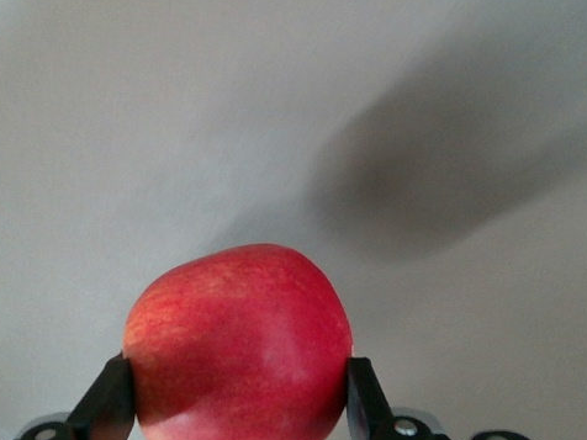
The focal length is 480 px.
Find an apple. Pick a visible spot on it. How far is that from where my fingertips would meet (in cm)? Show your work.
Where the fingertips would meet: pixel (239, 375), depth ≈ 16.4 cm
Apple: pixel (238, 340), depth ≈ 13.9 cm
Ahead = object depth - fingertip depth = 13.9 - 16.4 = -2.5 cm
Right of the fingertips ≈ 0.1 cm
Down from the fingertips ≈ -1.9 cm
Straight-line distance = √(ahead² + right² + down²) = √((-2.5)² + 0.1² + (-1.9)²) = 3.1 cm
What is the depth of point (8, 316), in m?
0.376
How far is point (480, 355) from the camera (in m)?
0.252
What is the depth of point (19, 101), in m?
0.293
